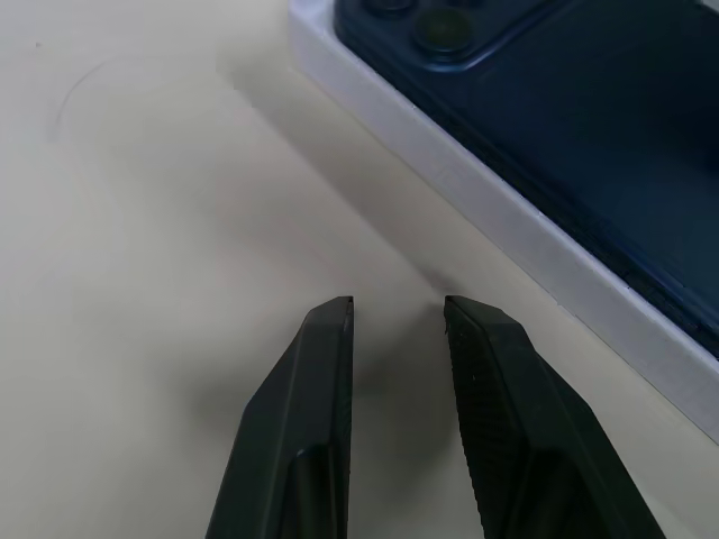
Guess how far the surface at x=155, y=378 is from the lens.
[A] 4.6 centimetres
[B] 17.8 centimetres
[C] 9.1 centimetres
[C]
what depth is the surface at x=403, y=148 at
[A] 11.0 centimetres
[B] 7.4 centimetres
[A]
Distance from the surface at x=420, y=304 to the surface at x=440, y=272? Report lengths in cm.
0.9 centimetres.
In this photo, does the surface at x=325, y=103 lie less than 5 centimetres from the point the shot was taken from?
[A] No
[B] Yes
[A]
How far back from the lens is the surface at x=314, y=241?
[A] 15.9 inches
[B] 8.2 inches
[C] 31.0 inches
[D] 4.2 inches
[D]
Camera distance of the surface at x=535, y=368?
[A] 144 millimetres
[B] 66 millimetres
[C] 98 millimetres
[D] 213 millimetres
[B]
